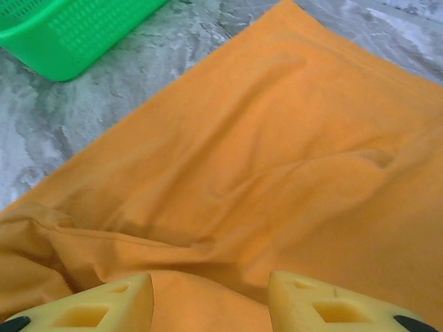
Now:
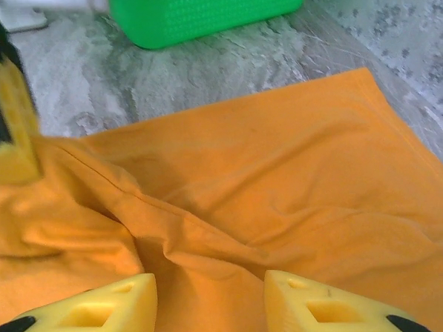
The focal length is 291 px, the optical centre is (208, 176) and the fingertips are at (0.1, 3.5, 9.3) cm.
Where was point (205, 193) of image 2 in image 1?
[140, 205]
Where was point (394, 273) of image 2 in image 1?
[352, 217]
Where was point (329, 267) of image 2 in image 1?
[281, 235]
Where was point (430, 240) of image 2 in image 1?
[378, 167]
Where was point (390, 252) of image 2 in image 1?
[340, 196]
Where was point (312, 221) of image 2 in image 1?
[255, 191]
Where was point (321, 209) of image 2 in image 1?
[263, 174]
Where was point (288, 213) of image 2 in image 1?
[229, 193]
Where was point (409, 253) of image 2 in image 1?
[360, 190]
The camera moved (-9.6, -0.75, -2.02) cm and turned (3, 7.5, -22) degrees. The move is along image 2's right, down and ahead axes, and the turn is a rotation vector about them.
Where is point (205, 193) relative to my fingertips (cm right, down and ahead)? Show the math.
Match in image 1: (140, 205)
Lens distortion: small
Without the rotation = (140, 205) rotated by (-3, -7.5, 22) degrees = (90, 185)
Shift in x = 90 − 205 = -115 px
Pixels from centre = 90 − 208 = -118 px
Depth = (focal length × move right − pixels from centre × move ahead) ÷ shift = (291 × (-9.6) − (-118) × (-2.02)) ÷ (-115) = (-2793.6 − 238.36) ÷ (-115) = -3031.96 ÷ (-115) = 26.4 cm
Right of the camera = (x − centre x) × depth ÷ focal length = (205 − 208) × 26.4 ÷ 291 = -0.3 cm
Down from the camera = (y − centre y) × depth ÷ focal length = (193 − 176) × 26.4 ÷ 291 = 1.5 cm
From the fingertips = (right, down, depth) − fingertips = (-0.3, 1.5, 26.4) − (0.1, 3.5, 9.3) = (-0.4, -2.0, 17.1) cm
If I closed now, would that point be between the fingertips? no
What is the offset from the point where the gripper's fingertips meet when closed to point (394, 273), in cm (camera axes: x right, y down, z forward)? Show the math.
Match in image 1: (352, 217)
Lens distortion: small
Without the rotation = (352, 217) rotated by (-3, -7.5, 22) degrees = (282, 272)
Shift in x = 282 − 394 = -112 px
Pixels from centre = 282 − 208 = 74 px
Depth = (focal length × move right − pixels from centre × move ahead) ÷ shift = (291 × (-9.6) − 74 × (-2.02)) ÷ (-112) = (-2793.6 − (-149.48)) ÷ (-112) = -2644.12 ÷ (-112) = 23.6 cm
Right of the camera ≈ 15.3 cm
Down from the camera ≈ 7.9 cm
From the fingertips = (right, down, depth) − fingertips = (15.3, 7.9, 23.6) − (0.1, 3.5, 9.3) = (15.2, 4.4, 14.3) cm
If I closed now, would that point be between the fingertips? no
